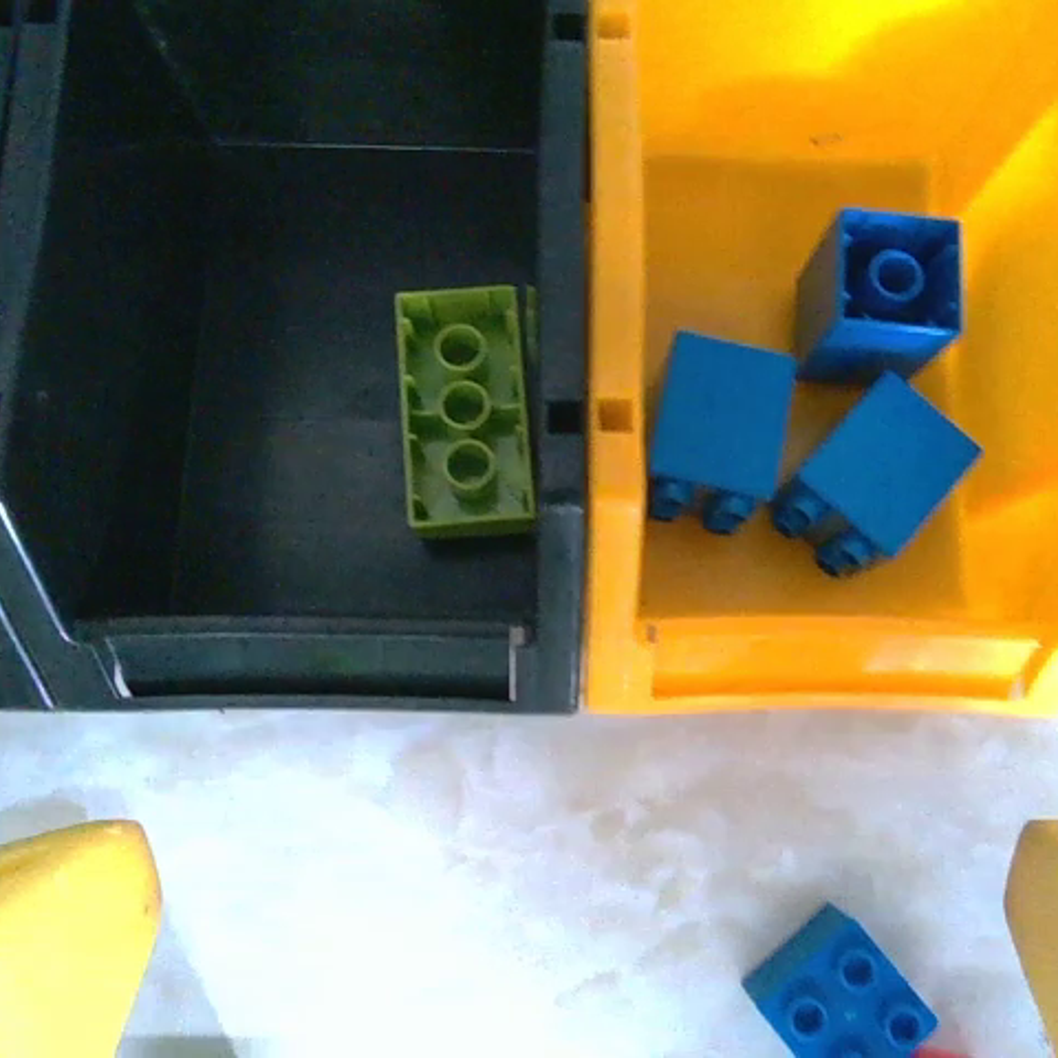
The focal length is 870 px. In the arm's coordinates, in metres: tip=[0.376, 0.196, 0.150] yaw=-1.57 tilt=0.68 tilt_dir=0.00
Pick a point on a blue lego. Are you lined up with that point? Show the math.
Blue lego: at (838, 992)
Spot straight below the gripper: (578, 790)
Error right in the picture ≈ 0.061 m
Error up in the picture ≈ -0.046 m
Picture right, in the arm's axes = (cos(yaw), sin(yaw)) = (cos(-1.57), sin(-1.57)) = (0.001, -1.000)
Picture up, in the arm's axes = (-sin(yaw), cos(yaw)) = (1.000, 0.001)
Move = error right · picture right + error up · picture up = 0.061 · (0.001, -1.000) + (-0.046) · (1.000, 0.001) = (-0.046, -0.061) m
Target = tip + move = (0.376, 0.196) + (-0.046, -0.061) = (0.330, 0.135) m
Length of the move = √((-0.046)² + (-0.061)²) = 0.076 m
Lined up (within 0.02 m)? 0.076 ≥ 0.02, so no
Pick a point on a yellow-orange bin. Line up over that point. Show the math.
Yellow-orange bin: at (845, 662)
Spot straight below the gripper: (578, 790)
Error right in the picture ≈ 0.061 m
Error up in the picture ≈ 0.030 m
Picture right, in the arm's axes = (cos(yaw), sin(yaw)) = (cos(-1.57), sin(-1.57)) = (0.001, -1.000)
Picture up, in the arm's axes = (-sin(yaw), cos(yaw)) = (1.000, 0.001)
Move = error right · picture right + error up · picture up = 0.061 · (0.001, -1.000) + 0.030 · (1.000, 0.001) = (0.030, -0.061) m
Target = tip + move = (0.376, 0.196) + (0.030, -0.061) = (0.406, 0.135) m
Length of the move = √(0.030² + (-0.061)²) = 0.068 m
Lined up already (within 0.02 m)? 0.068 ≥ 0.02, so no
